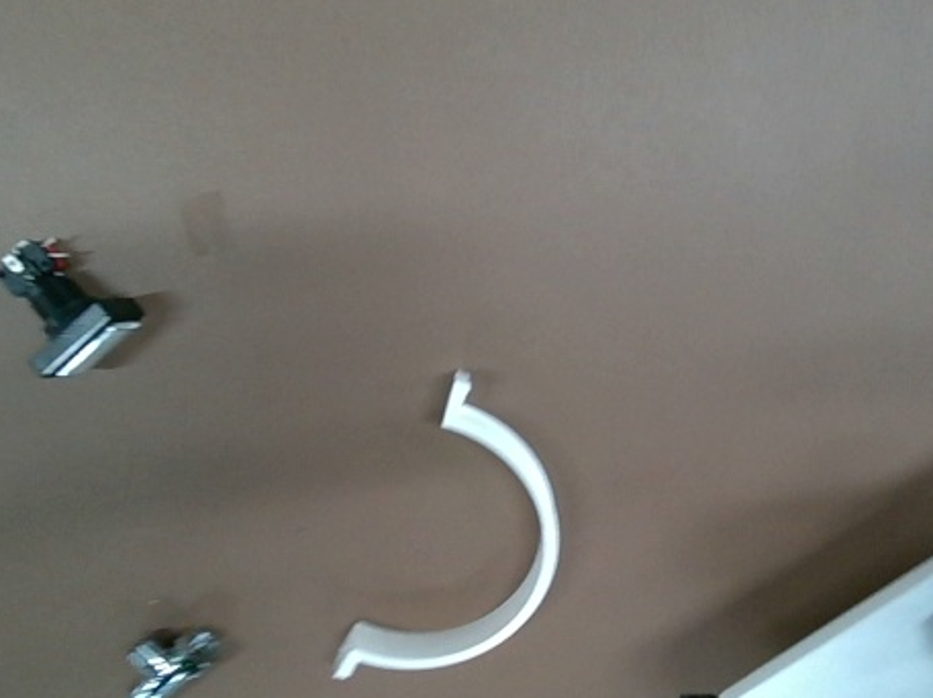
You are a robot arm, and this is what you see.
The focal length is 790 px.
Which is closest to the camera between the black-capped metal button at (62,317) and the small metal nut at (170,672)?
the black-capped metal button
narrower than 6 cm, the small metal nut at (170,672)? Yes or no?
yes
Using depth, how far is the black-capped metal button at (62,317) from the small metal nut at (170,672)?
roughly 8.5 in
